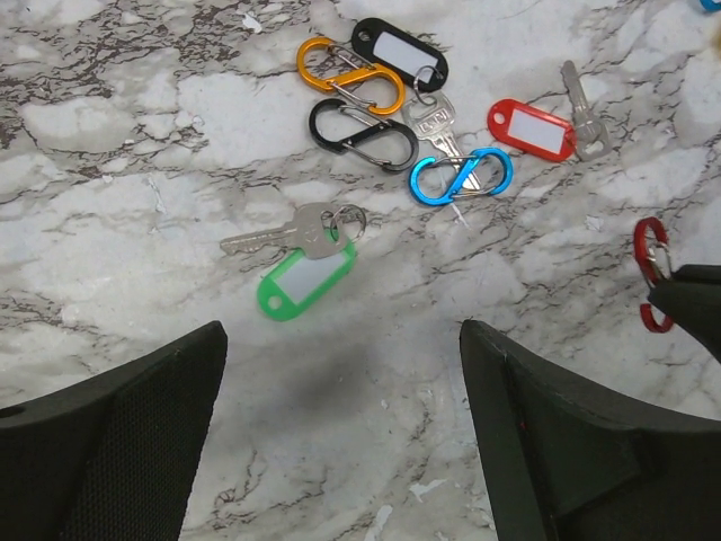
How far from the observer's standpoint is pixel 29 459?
0.060 metres

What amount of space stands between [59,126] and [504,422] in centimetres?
19.5

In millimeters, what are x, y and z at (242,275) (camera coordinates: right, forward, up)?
(-52, 189, 0)

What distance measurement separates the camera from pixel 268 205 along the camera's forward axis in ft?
0.631

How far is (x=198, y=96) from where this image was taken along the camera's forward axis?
0.187 metres

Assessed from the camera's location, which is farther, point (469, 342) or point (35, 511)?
point (469, 342)

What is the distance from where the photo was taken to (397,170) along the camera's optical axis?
0.656 ft

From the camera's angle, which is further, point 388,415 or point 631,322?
point 631,322

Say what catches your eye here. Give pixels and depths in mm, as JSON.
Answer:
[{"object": "red plastic tag", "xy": [532, 127], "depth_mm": 220}, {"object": "green plastic tag", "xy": [304, 282], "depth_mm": 192}, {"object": "silver key", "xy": [270, 236], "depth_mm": 191}, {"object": "black clip hook", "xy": [362, 133], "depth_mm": 196}, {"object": "blue clip hook", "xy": [459, 178], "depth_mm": 206}, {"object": "black plastic tag", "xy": [400, 51], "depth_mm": 205}]

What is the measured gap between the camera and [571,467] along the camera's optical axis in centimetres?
7.2

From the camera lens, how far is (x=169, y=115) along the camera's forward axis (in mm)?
184

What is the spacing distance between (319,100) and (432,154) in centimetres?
5.8

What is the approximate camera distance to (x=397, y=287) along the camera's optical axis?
20.4cm

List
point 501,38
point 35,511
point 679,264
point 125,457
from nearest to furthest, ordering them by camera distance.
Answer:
point 35,511 → point 125,457 → point 501,38 → point 679,264

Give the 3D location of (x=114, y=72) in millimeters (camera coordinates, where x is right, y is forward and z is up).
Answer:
(-103, 180, 84)

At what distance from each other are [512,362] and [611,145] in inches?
7.31

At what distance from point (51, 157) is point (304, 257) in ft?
0.354

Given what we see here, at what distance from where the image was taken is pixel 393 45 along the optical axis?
8.07 inches
